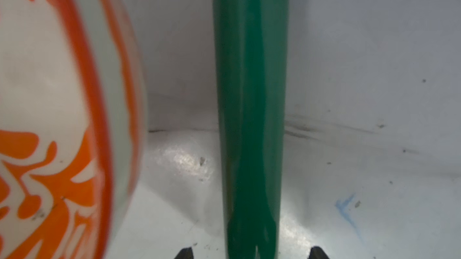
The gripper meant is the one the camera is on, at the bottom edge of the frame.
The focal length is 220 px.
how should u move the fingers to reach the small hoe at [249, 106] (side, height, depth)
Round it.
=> right 0 centimetres, up 6 centimetres, forward 1 centimetre
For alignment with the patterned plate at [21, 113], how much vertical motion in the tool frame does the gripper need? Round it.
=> up 5 centimetres
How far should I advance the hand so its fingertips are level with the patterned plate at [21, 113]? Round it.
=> 2 centimetres
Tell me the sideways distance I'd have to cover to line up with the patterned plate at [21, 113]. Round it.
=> left 9 centimetres
